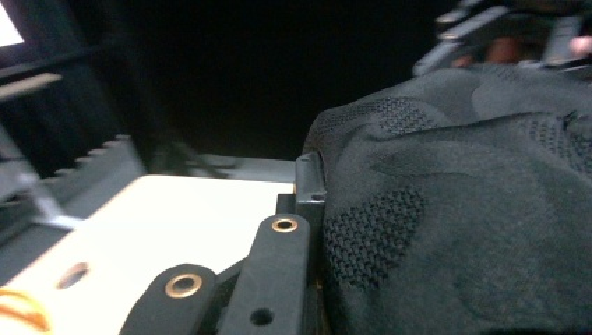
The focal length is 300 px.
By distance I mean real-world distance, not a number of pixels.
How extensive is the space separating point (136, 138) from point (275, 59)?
782mm

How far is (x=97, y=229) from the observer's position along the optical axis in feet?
1.640

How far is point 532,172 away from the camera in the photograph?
6.8 centimetres

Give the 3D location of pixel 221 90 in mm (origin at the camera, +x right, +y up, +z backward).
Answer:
(-323, 340, -1330)

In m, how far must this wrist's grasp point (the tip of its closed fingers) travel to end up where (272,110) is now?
1.237

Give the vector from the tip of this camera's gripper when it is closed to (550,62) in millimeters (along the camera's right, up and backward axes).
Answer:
(130, 64, -52)

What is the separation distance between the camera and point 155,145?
1.494m

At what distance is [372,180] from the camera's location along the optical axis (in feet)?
0.261

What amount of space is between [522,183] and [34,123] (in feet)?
8.012

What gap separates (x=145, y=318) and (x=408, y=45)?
114.4cm

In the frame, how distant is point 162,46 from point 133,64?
15.6cm

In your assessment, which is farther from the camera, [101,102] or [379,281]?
[101,102]

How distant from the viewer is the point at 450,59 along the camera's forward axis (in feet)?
0.646

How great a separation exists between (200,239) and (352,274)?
41.7 cm

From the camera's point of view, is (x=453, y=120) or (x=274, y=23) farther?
(x=274, y=23)

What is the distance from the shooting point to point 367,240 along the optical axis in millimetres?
70

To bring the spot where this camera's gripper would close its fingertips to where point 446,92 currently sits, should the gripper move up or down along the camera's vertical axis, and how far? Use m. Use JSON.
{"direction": "up", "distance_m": 0.030}

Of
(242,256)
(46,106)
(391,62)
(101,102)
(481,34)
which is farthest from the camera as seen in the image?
(101,102)

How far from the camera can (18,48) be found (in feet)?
5.349

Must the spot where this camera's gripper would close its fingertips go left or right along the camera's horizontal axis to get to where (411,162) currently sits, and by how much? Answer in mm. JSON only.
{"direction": "right", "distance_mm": 19}

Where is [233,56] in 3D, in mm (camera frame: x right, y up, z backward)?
(-249, 453, -1236)

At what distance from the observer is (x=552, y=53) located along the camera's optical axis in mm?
169

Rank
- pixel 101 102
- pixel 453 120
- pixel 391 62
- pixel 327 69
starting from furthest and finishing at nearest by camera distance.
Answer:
1. pixel 101 102
2. pixel 327 69
3. pixel 391 62
4. pixel 453 120

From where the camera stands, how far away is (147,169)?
1515mm

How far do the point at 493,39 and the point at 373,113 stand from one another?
0.594 feet

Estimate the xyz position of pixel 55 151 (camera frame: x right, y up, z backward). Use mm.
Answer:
(-1572, 103, -1966)
